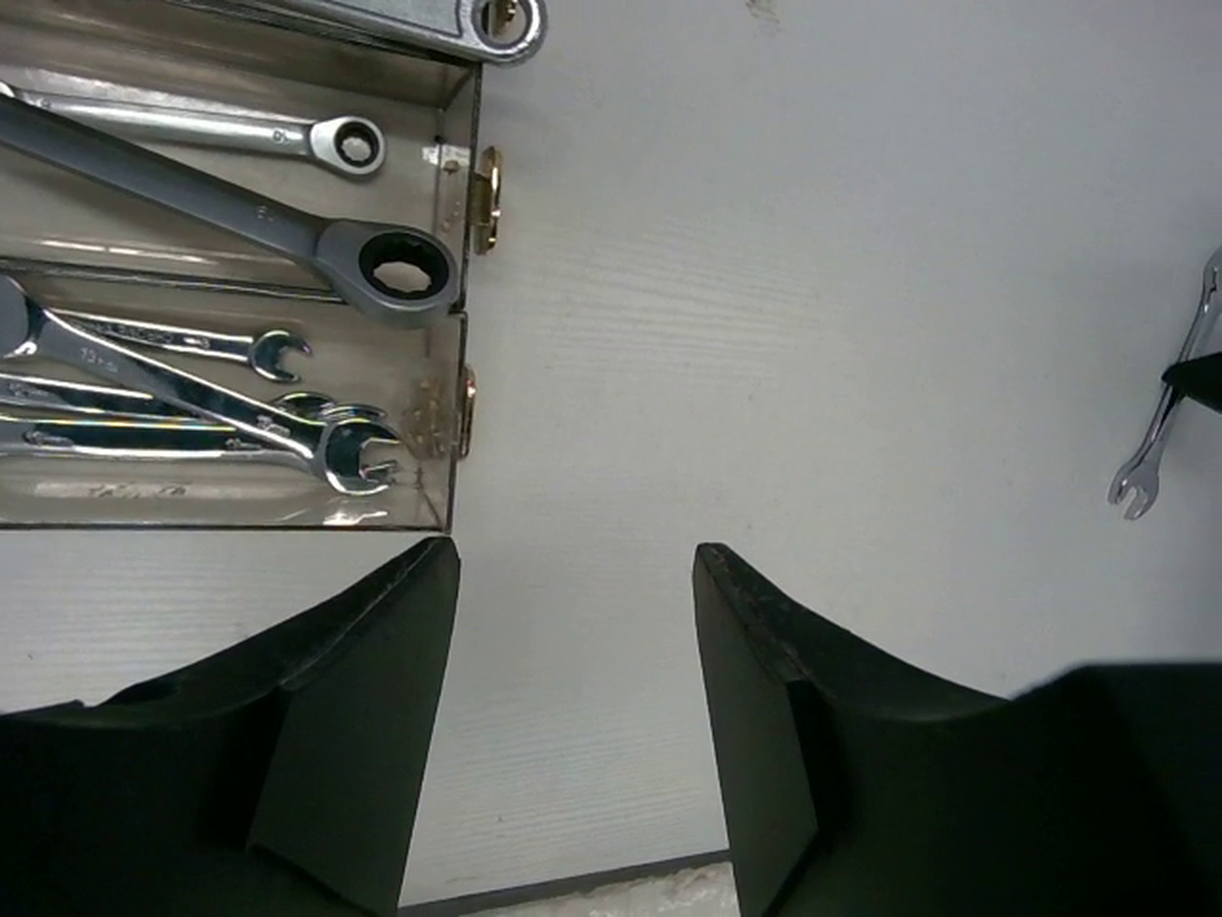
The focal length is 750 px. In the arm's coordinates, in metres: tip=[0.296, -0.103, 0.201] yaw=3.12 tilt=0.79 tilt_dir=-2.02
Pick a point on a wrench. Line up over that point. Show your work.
Wrench: at (346, 253)
Going straight down, the gripper lands at: (440, 450)
Error right in the image ~ -0.032 m
Error up in the image ~ 0.067 m
Image right, in the arm's axes = (cos(yaw), sin(yaw)) = (cos(3.12), sin(3.12)) = (-1.000, 0.022)
Image up, in the arm's axes = (-sin(yaw), cos(yaw)) = (-0.022, -1.000)
Move = error right * image right + error up * image up = -0.032 * (-1.000, 0.022) + 0.067 * (-0.022, -1.000) = (0.031, -0.068) m
Goal = tip + move = (0.296, -0.103) + (0.031, -0.068) = (0.327, -0.171) m
Length of the move = sqrt(0.031**2 + (-0.068)**2) = 0.075 m
Already lined up (within 0.02 m)? 0.075 >= 0.02, so no
